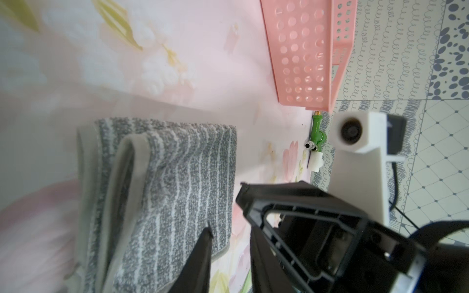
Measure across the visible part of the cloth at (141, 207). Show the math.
Real span ~ 12.6 cm
Edges: (81, 203), (230, 215)
Span in pixels = sqrt((230 - 81)**2 + (215 - 203)**2) = 149 px
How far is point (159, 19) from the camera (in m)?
0.121
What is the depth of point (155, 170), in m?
0.102
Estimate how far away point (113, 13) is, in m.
0.100
